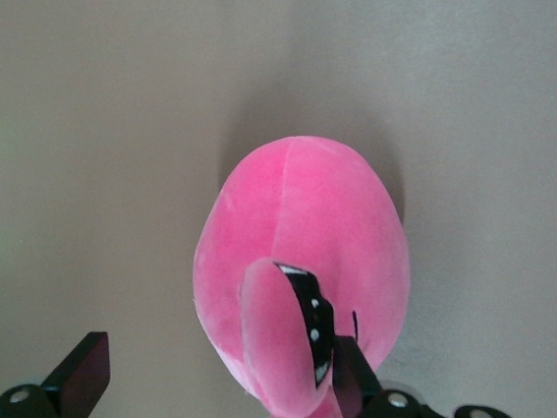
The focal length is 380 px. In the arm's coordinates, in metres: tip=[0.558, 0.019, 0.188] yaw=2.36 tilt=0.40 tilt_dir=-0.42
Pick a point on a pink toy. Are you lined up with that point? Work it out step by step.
Pink toy: at (306, 239)
Going straight down, the gripper lands at: (309, 242)
Offset right in the image ≈ 0.023 m
Offset up in the image ≈ 0.039 m
Image right, in the arm's axes = (cos(yaw), sin(yaw)) = (cos(2.36), sin(2.36)) = (-0.710, 0.704)
Image up, in the arm's axes = (-sin(yaw), cos(yaw)) = (-0.704, -0.710)
Move = offset right · image right + offset up · image up = 0.023 · (-0.710, 0.704) + 0.039 · (-0.704, -0.710) = (-0.044, -0.011) m
New position = tip + move = (0.558, 0.019) + (-0.044, -0.011) = (0.514, 0.008) m
Distance to move = √((-0.044)² + (-0.011)²) = 0.045 m
Lined up (within 0.02 m)? 0.045 ≥ 0.02, so no
